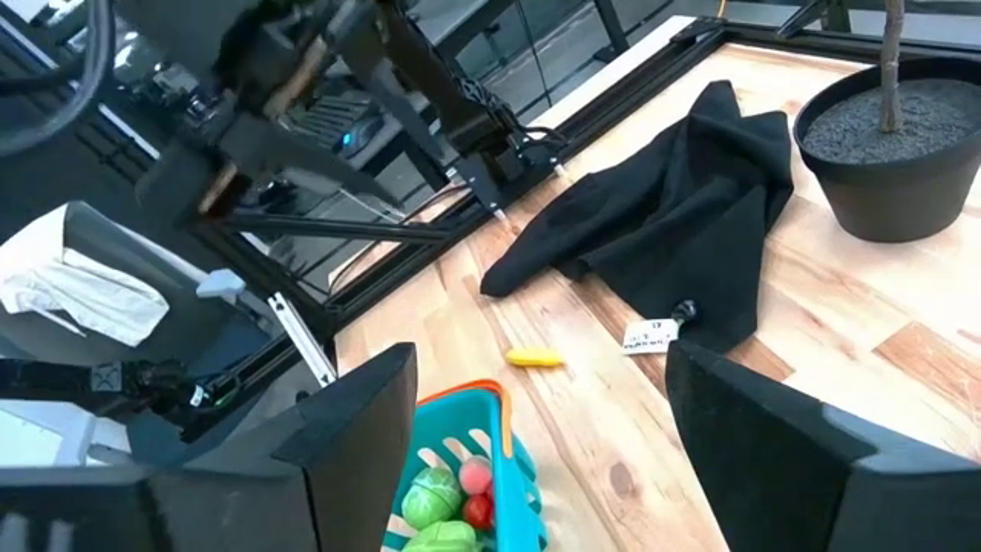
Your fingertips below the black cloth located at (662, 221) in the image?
Yes.
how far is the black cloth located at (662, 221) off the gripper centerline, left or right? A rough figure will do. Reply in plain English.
Lining my fingers up with the black cloth located at (662, 221) takes a sideways move of 151 mm to the right.
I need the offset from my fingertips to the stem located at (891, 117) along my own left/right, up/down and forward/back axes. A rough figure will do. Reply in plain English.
For the tool tip to get to the stem located at (891, 117), move it 271 mm to the right, 39 mm up and 276 mm forward.
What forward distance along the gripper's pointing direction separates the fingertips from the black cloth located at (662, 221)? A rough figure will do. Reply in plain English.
Counting only the direction the gripper points, the black cloth located at (662, 221) is ahead of the jaw tips by 386 mm.
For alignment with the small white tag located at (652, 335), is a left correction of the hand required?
no
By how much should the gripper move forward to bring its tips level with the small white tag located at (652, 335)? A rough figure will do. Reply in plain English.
The forward distance from the fingertips along the gripper's pointing direction to the small white tag located at (652, 335) is 309 mm.
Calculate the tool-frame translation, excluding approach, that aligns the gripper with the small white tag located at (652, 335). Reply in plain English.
Aligning the claw with the small white tag located at (652, 335) in gripper coordinates takes 128 mm to the right and 152 mm down.
